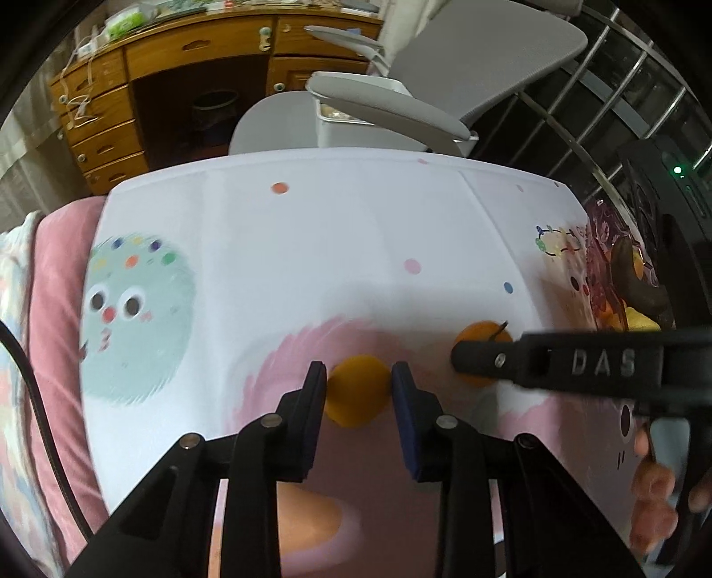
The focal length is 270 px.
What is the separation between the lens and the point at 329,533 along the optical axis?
10.5cm

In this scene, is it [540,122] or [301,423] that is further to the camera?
[540,122]

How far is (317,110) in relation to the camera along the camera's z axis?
415mm

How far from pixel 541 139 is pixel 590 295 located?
0.52 m

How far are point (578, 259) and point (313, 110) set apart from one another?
662 millimetres

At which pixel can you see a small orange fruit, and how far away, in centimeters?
(357, 390), 11.6 centimeters

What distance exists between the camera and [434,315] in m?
0.17

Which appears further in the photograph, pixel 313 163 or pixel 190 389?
pixel 313 163

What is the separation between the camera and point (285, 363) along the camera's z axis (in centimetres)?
13.9

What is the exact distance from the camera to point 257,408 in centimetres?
12.6

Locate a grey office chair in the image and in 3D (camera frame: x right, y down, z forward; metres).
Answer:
(400, 102), at (0.055, -0.239, 0.263)

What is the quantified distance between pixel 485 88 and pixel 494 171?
211 millimetres

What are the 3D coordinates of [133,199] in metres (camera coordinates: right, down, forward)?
(-0.176, -0.081, 0.154)

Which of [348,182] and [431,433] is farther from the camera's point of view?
[348,182]

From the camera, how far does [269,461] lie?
0.06m

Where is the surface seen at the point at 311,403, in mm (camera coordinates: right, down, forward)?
(-15, 34, 87)

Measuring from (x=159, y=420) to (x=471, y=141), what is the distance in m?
0.57

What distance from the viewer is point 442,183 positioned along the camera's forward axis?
0.23 m

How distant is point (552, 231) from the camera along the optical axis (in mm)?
263

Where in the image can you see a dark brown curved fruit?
[634, 284]
